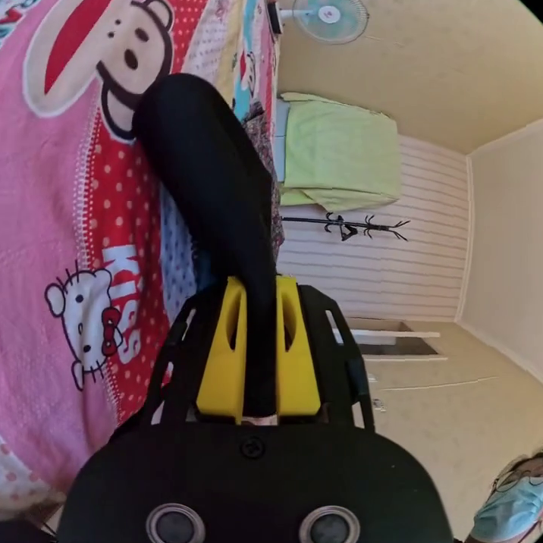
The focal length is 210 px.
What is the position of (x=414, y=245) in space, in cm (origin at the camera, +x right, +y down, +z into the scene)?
(152.2, -29.1, 199.3)

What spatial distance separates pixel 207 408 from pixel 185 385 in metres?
0.011

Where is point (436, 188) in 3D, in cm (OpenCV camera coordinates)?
(181.1, -92.5, 185.6)

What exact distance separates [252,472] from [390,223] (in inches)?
91.50

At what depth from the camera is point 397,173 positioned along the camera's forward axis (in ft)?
5.520

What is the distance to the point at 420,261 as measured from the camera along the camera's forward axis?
2.025 metres

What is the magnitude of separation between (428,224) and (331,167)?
4.198 ft

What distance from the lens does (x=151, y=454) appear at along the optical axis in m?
0.038

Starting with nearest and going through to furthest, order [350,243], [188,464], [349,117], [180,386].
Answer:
[188,464], [180,386], [349,117], [350,243]

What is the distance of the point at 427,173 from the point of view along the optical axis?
1.832 metres

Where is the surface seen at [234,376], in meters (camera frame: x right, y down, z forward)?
(-0.013, 0.036, 0.068)

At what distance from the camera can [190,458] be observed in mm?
39

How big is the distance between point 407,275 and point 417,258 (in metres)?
0.220

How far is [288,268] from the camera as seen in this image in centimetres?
216.3

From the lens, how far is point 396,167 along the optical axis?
166.9 centimetres

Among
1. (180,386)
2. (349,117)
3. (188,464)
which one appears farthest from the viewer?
(349,117)

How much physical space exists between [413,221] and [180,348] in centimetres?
247.5

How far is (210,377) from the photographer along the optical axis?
0.067 meters

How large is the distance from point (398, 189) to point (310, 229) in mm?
933

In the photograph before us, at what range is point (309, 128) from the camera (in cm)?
154.7

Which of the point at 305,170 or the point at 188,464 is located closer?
the point at 188,464

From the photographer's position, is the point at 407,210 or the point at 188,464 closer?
the point at 188,464

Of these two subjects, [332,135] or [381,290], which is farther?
[381,290]
